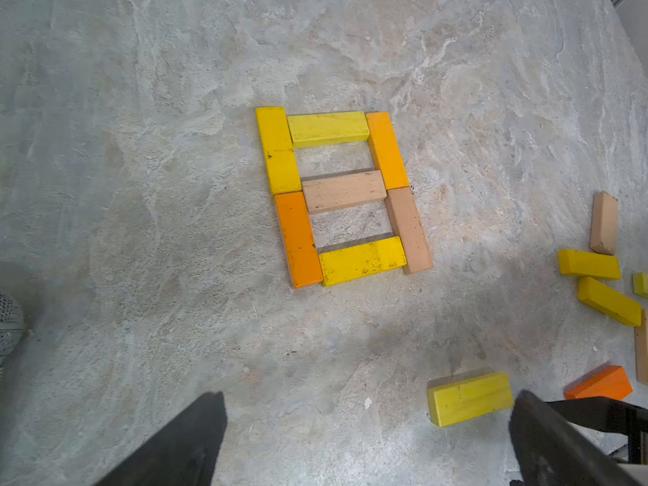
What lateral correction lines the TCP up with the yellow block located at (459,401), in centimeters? 8.8 cm right.
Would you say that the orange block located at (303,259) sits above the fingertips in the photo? Yep.
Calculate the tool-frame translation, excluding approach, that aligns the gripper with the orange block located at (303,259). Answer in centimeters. 5.9 cm left, 6.2 cm down.
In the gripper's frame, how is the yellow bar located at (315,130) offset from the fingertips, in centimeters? 5.5 cm left, 3.2 cm up, 26.9 cm forward.
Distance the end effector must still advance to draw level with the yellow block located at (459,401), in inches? Around 4.9 in.
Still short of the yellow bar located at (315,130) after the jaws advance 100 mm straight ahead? Yep.
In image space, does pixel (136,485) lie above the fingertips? Nope.
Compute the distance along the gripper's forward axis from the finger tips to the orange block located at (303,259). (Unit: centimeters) Around 17.7 cm.
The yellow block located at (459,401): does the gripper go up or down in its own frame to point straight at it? Down.
